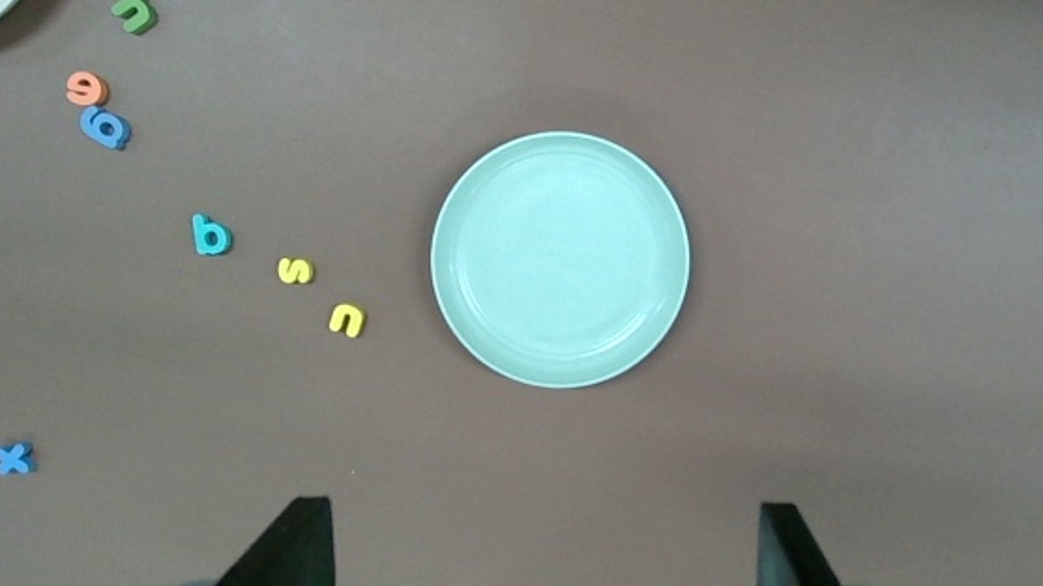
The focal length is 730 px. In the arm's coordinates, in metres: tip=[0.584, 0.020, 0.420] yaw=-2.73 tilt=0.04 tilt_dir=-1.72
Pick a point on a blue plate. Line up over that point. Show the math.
Blue plate: pixel (560, 261)
Going straight down, the gripper lands at: (572, 283)
Gap right in the image ≈ -0.008 m
Gap up in the image ≈ 0.019 m
Image right, in the arm's axes = (cos(yaw), sin(yaw)) = (cos(-2.73), sin(-2.73)) = (-0.916, -0.400)
Image up, in the arm's axes = (-sin(yaw), cos(yaw)) = (0.400, -0.916)
Move = gap right × image right + gap up × image up = -0.008 × (-0.916, -0.400) + 0.019 × (0.400, -0.916) = (0.015, -0.014) m
Goal = tip + move = (0.584, 0.020) + (0.015, -0.014) = (0.599, 0.006) m
Distance to move = √(0.015² + (-0.014)²) = 0.021 m
Lined up already (within 0.02 m)? 0.021 ≥ 0.02, so no
